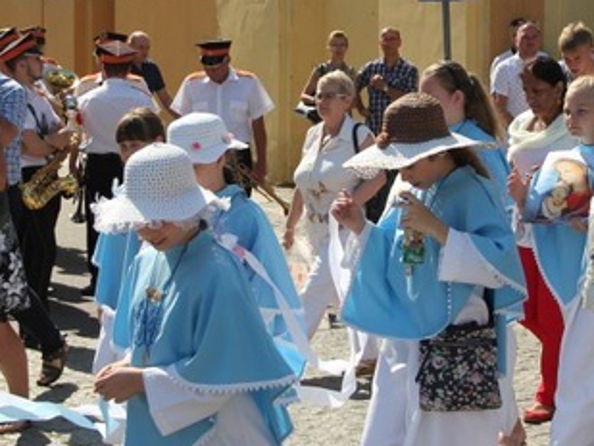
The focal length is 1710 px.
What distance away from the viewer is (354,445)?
26.2ft

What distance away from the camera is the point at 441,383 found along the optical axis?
576 centimetres

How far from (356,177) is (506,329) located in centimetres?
384

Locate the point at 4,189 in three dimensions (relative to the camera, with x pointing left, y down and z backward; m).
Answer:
(1.43, -0.16, -8.34)

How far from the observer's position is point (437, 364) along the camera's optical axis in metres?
5.77

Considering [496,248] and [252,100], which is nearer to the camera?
[496,248]

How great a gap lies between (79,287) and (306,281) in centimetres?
319

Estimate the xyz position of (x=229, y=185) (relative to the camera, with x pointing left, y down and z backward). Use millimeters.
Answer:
(289, -161, -7348)

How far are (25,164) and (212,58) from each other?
1.86m

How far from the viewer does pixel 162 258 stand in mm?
5008

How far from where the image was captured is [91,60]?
2326 cm

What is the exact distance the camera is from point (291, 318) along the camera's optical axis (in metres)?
5.96

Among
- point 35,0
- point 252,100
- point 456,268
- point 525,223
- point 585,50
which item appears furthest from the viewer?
point 35,0

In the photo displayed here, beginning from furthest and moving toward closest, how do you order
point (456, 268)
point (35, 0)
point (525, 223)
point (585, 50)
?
1. point (35, 0)
2. point (585, 50)
3. point (525, 223)
4. point (456, 268)

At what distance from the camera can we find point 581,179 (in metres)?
7.32

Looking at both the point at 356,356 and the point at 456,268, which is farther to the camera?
the point at 356,356

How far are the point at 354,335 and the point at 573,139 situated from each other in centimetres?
165

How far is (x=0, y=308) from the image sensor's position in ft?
27.1

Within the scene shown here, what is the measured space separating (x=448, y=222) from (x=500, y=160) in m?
1.82

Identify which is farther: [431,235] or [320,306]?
[320,306]

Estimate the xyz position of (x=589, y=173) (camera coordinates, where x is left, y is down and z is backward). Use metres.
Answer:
(-1.26, -0.21, -7.40)

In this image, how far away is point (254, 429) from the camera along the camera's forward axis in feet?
16.3

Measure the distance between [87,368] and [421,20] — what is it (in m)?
6.94
